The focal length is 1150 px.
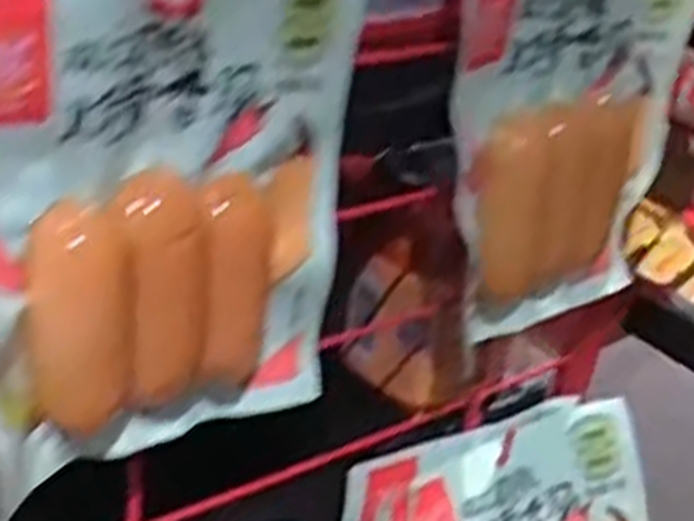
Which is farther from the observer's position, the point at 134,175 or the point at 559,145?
the point at 559,145

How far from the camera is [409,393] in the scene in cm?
49.3

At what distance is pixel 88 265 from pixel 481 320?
180 millimetres

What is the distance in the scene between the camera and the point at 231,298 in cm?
34.5

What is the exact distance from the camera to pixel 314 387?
38.4 centimetres

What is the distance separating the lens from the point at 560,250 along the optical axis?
43.9 centimetres

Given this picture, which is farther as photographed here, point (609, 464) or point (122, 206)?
point (609, 464)

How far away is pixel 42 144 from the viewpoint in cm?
29.2

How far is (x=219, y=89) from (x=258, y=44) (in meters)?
0.017

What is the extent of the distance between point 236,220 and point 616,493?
0.254m

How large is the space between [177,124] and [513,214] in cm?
14.5

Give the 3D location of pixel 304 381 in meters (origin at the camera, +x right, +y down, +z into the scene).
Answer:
(-0.014, 0.041, 0.385)

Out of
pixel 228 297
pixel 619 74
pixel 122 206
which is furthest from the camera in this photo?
pixel 619 74

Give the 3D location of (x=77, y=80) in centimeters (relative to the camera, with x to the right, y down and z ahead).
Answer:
(-6.7, -4.5, 28.9)

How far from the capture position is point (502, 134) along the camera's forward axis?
400 mm

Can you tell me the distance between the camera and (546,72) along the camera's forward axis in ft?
1.352

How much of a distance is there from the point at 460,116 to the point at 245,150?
82 millimetres

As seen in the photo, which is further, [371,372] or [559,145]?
[371,372]

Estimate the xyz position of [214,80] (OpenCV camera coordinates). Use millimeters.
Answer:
(-37, -50, 321)

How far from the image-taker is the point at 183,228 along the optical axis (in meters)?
0.321

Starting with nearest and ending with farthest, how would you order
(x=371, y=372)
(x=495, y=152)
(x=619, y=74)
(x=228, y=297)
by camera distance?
(x=228, y=297)
(x=495, y=152)
(x=619, y=74)
(x=371, y=372)

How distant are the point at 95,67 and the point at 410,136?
7.29 inches

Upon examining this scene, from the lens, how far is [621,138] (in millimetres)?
432
